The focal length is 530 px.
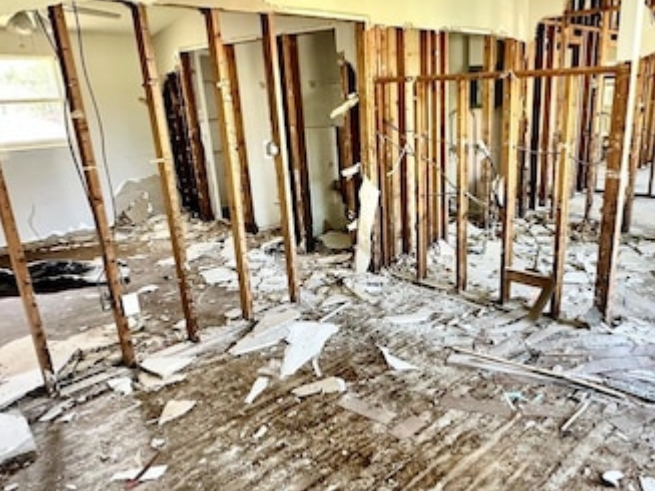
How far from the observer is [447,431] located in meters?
2.56

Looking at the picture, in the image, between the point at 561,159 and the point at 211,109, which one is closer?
the point at 561,159

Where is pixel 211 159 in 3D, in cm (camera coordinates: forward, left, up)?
(704, 140, 108)

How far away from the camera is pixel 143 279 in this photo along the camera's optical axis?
510cm

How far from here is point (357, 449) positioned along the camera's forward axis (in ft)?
8.22

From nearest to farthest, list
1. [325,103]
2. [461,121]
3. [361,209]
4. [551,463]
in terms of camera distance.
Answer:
[551,463] → [461,121] → [361,209] → [325,103]

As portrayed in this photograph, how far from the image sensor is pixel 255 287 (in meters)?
4.61

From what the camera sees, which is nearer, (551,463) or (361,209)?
(551,463)

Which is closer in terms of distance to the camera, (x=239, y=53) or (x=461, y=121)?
(x=461, y=121)

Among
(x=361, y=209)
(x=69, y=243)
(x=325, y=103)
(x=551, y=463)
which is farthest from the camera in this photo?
(x=69, y=243)

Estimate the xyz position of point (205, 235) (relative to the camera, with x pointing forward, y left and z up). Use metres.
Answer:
(6.55, 1.37, 0.11)

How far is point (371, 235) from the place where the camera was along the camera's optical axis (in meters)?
4.69

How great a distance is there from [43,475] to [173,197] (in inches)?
62.4

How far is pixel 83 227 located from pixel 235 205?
13.7ft

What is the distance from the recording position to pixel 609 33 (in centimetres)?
615

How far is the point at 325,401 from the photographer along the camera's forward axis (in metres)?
2.92

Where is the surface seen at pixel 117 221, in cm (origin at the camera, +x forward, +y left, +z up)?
(736, 263, 30)

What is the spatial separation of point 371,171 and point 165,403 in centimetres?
241

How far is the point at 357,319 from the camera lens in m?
3.87

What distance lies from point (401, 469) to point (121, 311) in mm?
1933

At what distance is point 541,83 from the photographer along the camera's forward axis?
592 centimetres

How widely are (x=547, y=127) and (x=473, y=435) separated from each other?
4.66 m

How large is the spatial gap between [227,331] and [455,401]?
173cm
